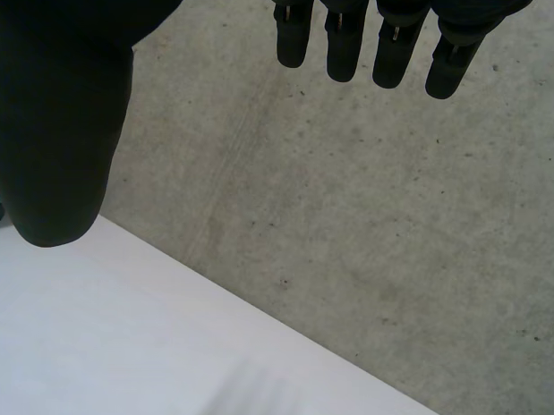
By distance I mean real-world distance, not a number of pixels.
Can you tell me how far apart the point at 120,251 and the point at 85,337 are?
0.275 m

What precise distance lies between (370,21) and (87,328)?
2.209ft

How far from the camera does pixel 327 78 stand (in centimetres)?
66.8

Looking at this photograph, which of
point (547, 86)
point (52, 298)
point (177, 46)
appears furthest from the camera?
point (177, 46)

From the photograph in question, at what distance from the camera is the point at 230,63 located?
2.338 feet

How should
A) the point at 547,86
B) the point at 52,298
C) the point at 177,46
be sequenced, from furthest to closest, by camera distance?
the point at 177,46 → the point at 547,86 → the point at 52,298

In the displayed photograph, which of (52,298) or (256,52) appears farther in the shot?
(256,52)

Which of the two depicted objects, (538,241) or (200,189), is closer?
(538,241)

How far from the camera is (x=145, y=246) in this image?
2.475ft

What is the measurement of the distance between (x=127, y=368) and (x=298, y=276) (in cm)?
36.9

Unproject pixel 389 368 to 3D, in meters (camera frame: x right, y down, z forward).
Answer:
(0.214, 0.305, 0.666)

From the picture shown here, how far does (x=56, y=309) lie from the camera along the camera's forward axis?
17.37 inches

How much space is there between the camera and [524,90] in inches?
23.19

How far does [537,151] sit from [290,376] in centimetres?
55.1

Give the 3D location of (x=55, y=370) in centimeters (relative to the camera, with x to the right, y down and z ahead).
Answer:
(-22.7, 16.7, 35.9)

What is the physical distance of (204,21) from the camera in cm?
72.1

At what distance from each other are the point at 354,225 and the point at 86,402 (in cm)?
49.3

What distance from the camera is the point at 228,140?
2.369 ft

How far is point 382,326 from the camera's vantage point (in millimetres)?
666

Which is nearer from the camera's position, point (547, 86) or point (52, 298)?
point (52, 298)

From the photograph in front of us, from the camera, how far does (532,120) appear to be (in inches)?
23.19

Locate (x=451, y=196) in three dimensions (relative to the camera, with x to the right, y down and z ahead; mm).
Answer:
(311, -20, 626)

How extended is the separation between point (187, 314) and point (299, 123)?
1.318 feet
